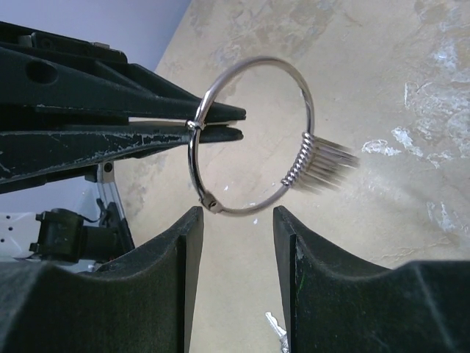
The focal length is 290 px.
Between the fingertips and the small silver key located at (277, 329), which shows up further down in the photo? the small silver key located at (277, 329)
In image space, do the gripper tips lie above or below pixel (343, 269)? above
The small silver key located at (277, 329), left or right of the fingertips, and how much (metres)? 0.04 to the right
